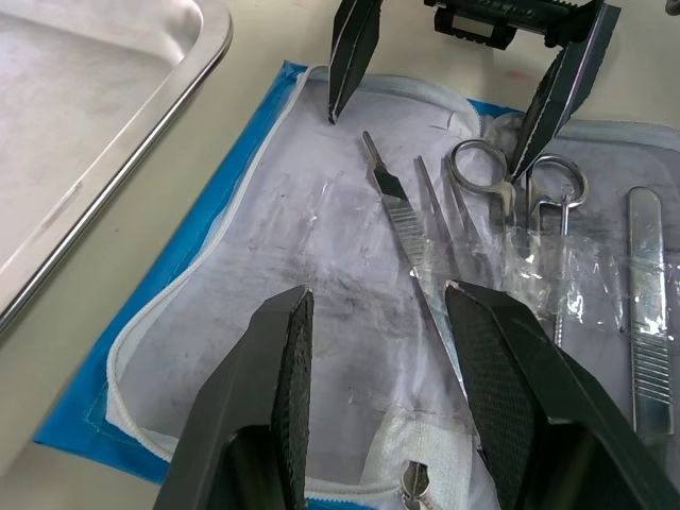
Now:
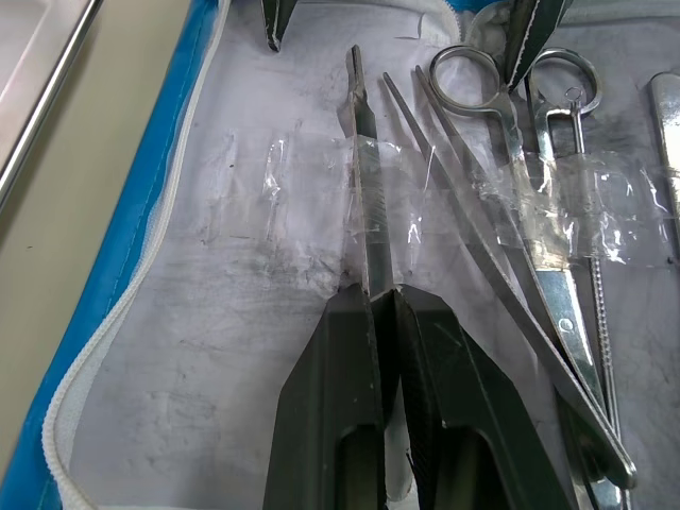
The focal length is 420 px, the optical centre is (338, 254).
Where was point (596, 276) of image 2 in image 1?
[558, 331]
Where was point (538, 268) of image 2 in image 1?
hidden
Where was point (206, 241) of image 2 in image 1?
[252, 248]
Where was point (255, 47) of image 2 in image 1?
[317, 117]
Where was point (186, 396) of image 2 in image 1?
[212, 359]
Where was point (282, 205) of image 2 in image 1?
[315, 230]
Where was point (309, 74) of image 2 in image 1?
[356, 142]
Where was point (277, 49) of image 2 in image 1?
[334, 122]
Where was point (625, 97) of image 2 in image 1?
[606, 199]
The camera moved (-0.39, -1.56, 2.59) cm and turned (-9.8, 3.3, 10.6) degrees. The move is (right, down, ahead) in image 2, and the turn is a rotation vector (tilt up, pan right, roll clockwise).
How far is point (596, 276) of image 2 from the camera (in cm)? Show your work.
Same point in image 1: (558, 331)
Lens distortion: small
Corrected for the turn = (558, 331) rotated by (9.8, -3.3, -10.6) degrees = (530, 220)
Shift in x = 530 − 596 = -66 px
Pixels from centre = 530 − 338 = 192 px
Depth = (focal length × move right − pixels from centre × move ahead) ÷ shift = (420 × (-0.39) − 192 × 2.59) ÷ (-66) = (-163.8 − 497.28) ÷ (-66) = -661.08 ÷ (-66) = 10.0 cm
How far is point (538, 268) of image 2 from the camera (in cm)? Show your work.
Same point in image 1: hidden, so can't triangulate
Depth ≈ 10.3 cm
